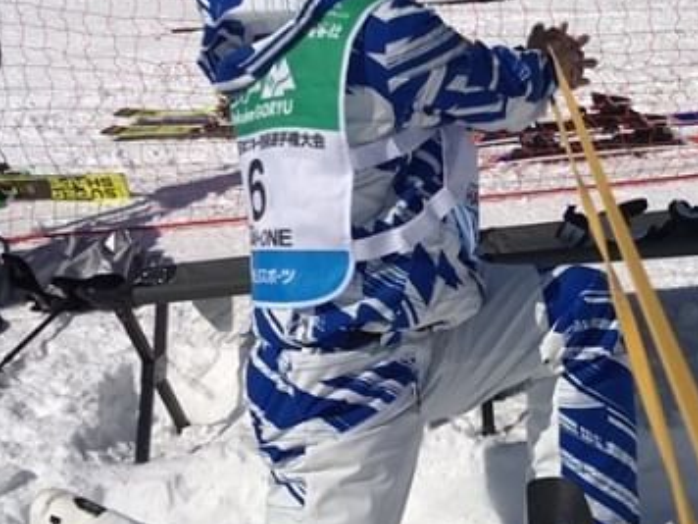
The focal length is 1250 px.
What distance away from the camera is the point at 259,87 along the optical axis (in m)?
2.53

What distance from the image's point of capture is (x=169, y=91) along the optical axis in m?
8.21

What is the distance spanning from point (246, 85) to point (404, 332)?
1.97 ft

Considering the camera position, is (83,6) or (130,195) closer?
(130,195)

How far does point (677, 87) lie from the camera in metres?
6.88

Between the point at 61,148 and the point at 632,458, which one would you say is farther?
the point at 61,148

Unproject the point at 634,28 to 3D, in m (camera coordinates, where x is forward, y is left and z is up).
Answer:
(8.12, -1.89, 1.55)

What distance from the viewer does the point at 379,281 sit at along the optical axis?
2.52 metres

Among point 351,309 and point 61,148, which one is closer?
point 351,309

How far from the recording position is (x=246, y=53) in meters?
2.52

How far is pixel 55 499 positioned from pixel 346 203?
3.49 feet

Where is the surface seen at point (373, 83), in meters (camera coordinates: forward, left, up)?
(2.40, -0.05, 0.34)

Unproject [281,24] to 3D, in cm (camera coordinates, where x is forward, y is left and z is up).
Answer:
(249, 13, 47)

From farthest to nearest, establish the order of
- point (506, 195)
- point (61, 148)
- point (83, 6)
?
point (83, 6), point (61, 148), point (506, 195)

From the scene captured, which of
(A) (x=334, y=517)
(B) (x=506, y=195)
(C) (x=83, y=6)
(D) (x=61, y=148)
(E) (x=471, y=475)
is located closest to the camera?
(A) (x=334, y=517)

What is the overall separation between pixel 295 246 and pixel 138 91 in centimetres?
599

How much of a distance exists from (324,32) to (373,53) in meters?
0.11

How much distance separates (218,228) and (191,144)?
56.1 inches

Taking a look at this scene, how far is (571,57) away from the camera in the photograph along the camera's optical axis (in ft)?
9.36

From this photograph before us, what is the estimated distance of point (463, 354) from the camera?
2736 mm

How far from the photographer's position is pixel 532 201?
217 inches

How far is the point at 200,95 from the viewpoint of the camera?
808cm

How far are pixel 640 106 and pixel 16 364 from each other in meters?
3.72
